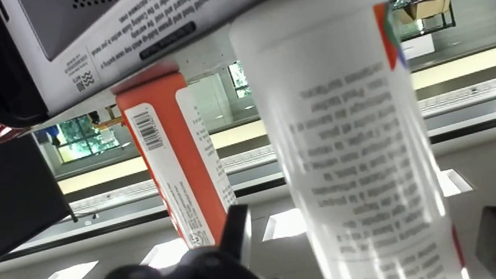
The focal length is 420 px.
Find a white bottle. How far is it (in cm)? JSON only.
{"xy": [317, 49], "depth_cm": 11.7}
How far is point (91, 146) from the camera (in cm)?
523.6
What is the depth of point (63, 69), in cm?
25.4
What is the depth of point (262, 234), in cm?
365.7
